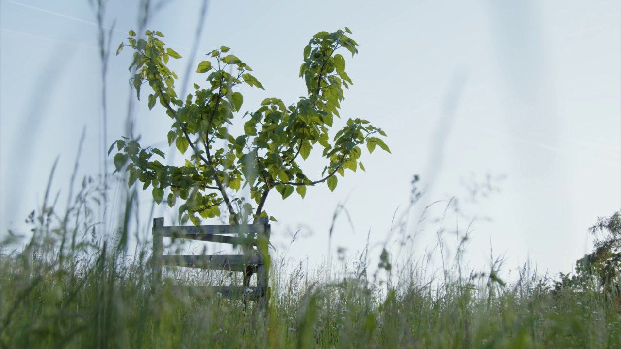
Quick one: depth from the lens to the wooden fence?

About 4.89 meters.

